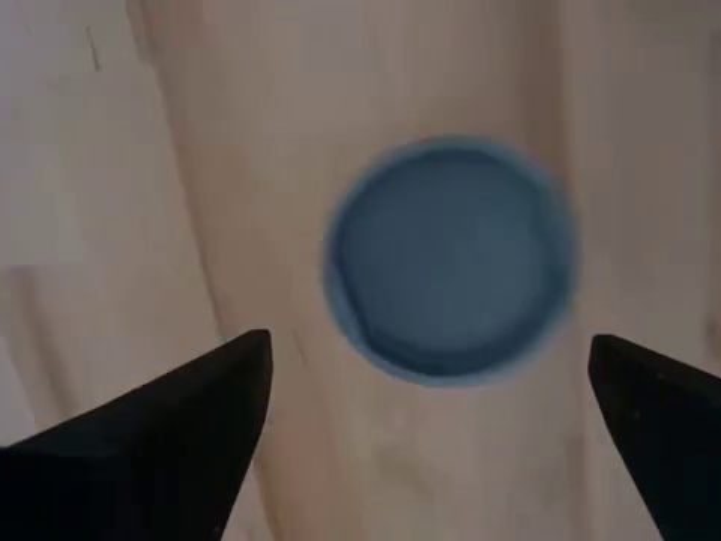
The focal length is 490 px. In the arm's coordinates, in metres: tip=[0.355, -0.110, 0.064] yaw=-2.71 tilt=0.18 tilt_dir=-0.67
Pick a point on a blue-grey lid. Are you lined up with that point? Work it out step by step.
Blue-grey lid: at (451, 259)
Spot straight below the gripper: (442, 289)
Error right in the picture ≈ 0.003 m
Error up in the picture ≈ 0.012 m
Picture right, in the arm's axes = (cos(yaw), sin(yaw)) = (cos(-2.71), sin(-2.71)) = (-0.908, -0.418)
Picture up, in the arm's axes = (-sin(yaw), cos(yaw)) = (0.418, -0.908)
Move = error right * picture right + error up * picture up = 0.003 * (-0.908, -0.418) + 0.012 * (0.418, -0.908) = (0.002, -0.012) m
New position = tip + move = (0.355, -0.110) + (0.002, -0.012) = (0.357, -0.122) m
Length of the move = sqrt(0.002^2 + (-0.012)^2) = 0.012 m
Lined up (within 0.02 m)? 0.012 < 0.02, so yes
